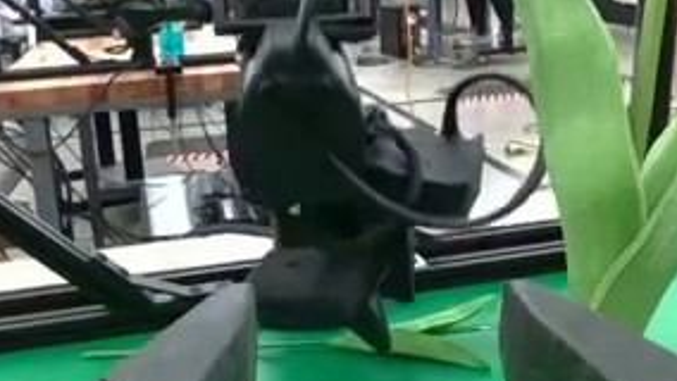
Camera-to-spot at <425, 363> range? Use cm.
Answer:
50.8 cm.
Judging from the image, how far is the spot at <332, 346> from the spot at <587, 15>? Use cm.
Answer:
40.4 cm.
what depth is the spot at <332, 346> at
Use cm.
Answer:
53.4 cm.
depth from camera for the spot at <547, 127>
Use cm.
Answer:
16.4 cm.
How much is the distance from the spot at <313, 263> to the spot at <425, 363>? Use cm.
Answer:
13.5 cm.
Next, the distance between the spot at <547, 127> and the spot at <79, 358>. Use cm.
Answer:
44.6 cm.
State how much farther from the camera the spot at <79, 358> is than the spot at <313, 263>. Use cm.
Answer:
10.7 cm.
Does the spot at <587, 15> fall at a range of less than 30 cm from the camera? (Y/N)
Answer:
Y.
